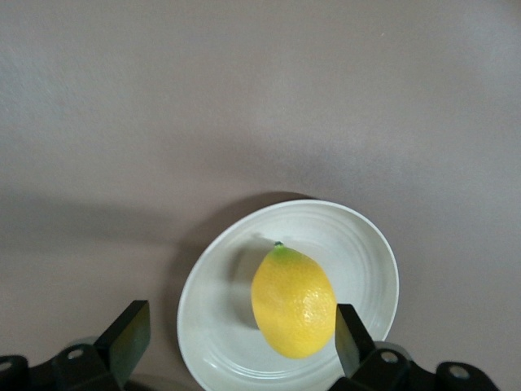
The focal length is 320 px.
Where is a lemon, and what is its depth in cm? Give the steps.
Location: (294, 301)
Edges: (269, 345), (317, 263)
Size in pixels = sqrt((317 - 269)**2 + (345 - 263)**2) = 95 px
Actual size ~ 7.0 cm
Distance from the camera = focal length * actual size / size in pixels = 320 * 7.0 / 95 = 23.6 cm
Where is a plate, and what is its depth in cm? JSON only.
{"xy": [226, 354], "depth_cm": 27.6}
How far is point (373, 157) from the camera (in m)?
0.284
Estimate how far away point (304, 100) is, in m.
0.257
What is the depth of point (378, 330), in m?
0.299
